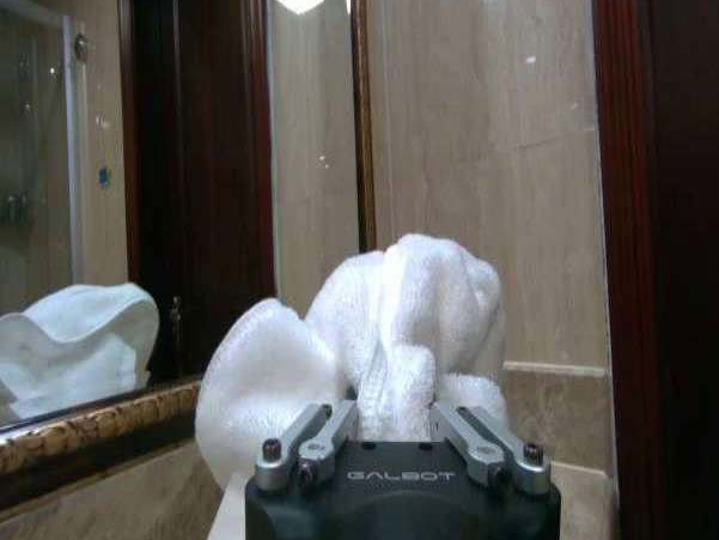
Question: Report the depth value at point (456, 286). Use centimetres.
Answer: about 21.9cm

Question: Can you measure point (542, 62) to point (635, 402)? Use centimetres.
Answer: about 43.8cm

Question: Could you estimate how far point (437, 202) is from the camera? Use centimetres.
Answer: about 77.0cm

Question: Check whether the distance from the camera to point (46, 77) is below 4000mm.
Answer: yep

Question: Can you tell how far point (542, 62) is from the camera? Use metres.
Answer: about 0.662m

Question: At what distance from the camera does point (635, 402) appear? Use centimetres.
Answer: about 55.9cm

